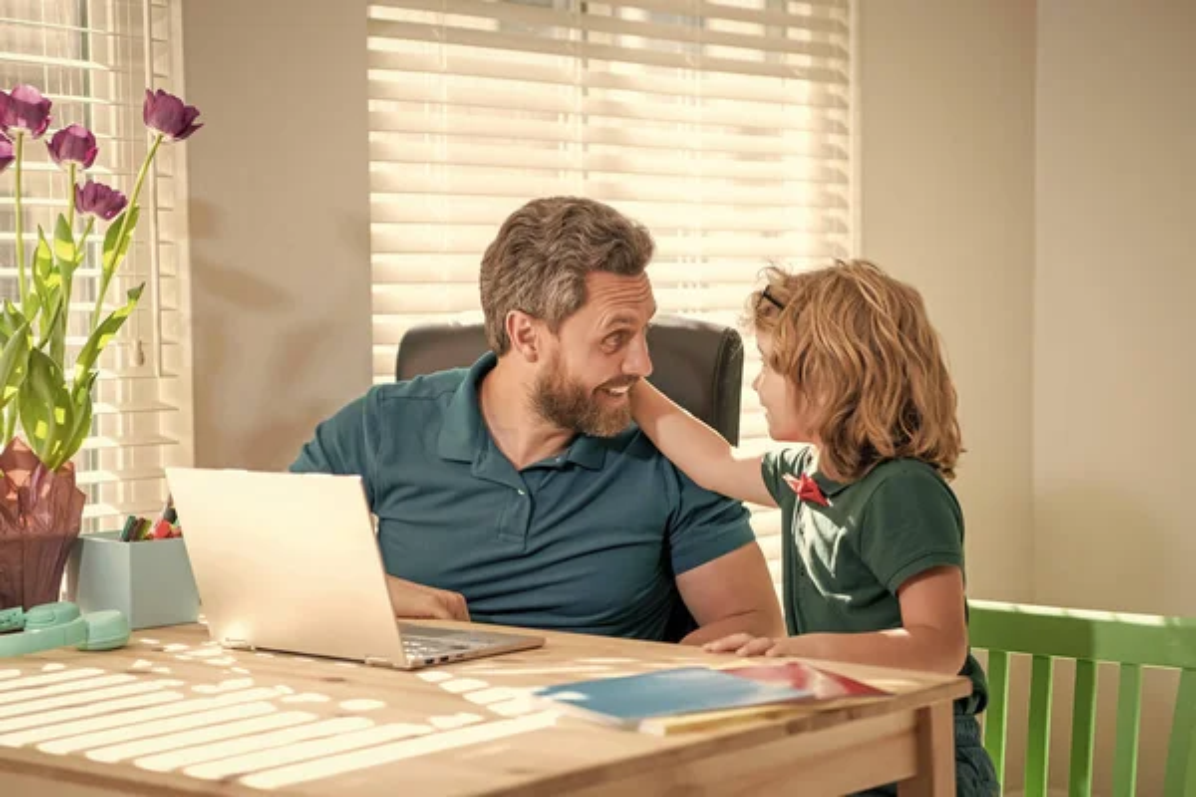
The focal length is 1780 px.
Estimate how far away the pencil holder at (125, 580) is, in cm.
221.5
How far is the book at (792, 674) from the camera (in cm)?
162.6
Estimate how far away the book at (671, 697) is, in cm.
161.1
